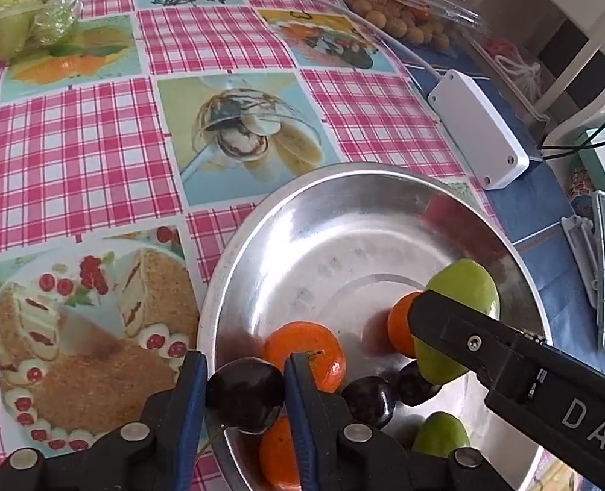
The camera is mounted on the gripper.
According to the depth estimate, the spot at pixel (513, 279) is 23.2 centimeters from the camera.
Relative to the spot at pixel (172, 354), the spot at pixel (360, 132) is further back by 11.5 centimeters.
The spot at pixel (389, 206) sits 23.3 centimeters from the camera.
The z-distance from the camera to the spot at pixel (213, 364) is 13.8 centimeters.
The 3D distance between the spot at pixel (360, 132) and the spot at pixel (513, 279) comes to 15.8 centimeters.
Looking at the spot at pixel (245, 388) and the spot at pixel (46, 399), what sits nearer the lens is the spot at pixel (245, 388).
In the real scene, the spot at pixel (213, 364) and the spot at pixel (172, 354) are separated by 3.8 centimeters, point to point.
